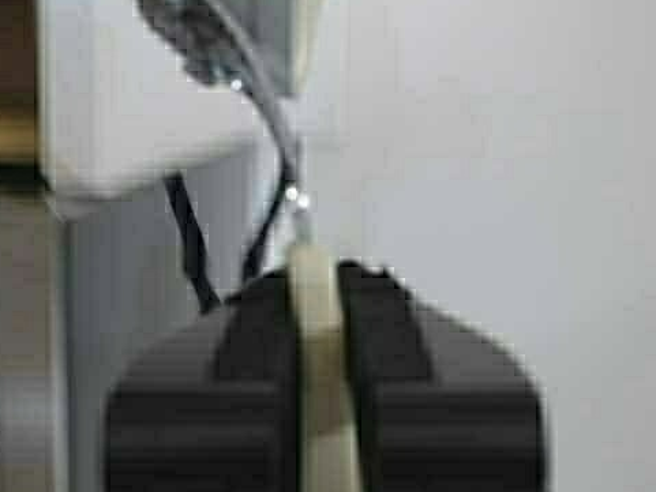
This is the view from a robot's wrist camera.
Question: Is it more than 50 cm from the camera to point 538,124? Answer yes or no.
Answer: yes

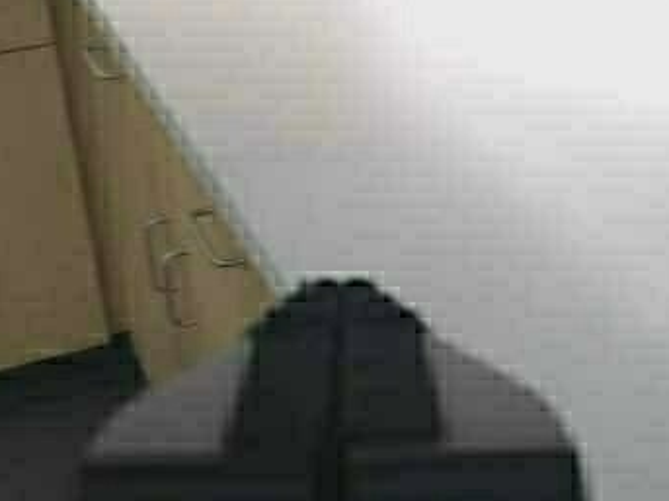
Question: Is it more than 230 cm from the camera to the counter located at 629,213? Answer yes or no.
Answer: no

